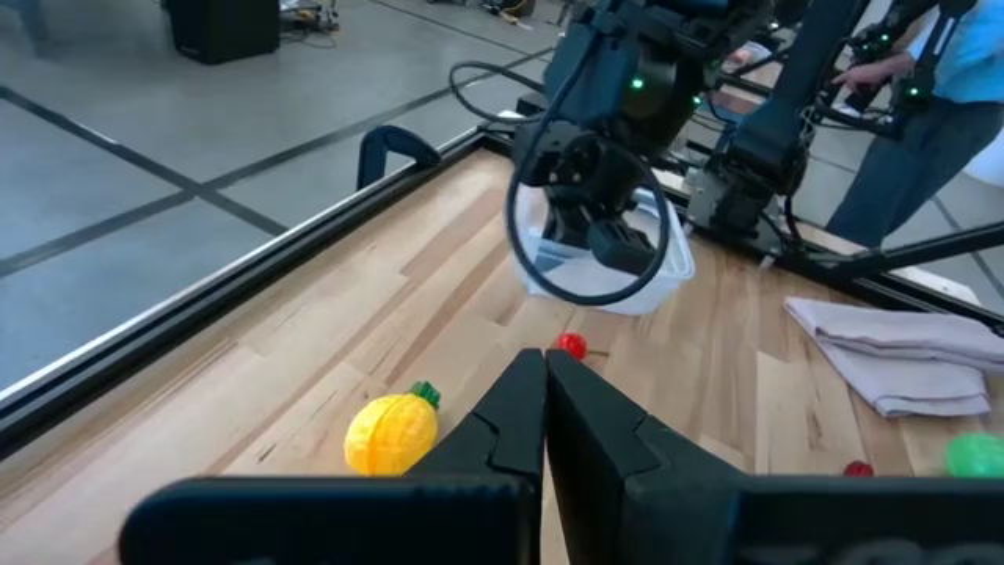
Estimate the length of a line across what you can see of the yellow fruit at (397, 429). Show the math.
Physical span: about 5.3 cm
Edges: (349, 429), (436, 429)
Span in pixels = 436 - 349 = 87 px
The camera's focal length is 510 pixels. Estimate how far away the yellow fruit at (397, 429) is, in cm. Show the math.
Distance from the camera = focal length * physical span / span in pixels = 510 * 5.3 / 87 = 31.1 cm
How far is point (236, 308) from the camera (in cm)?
39.0
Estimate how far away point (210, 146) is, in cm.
242.8
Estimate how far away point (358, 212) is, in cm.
50.9
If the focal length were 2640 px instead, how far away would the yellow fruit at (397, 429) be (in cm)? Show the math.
Distance from the camera = focal length * physical span / span in pixels = 2640 * 5.3 / 87 = 160.8 cm
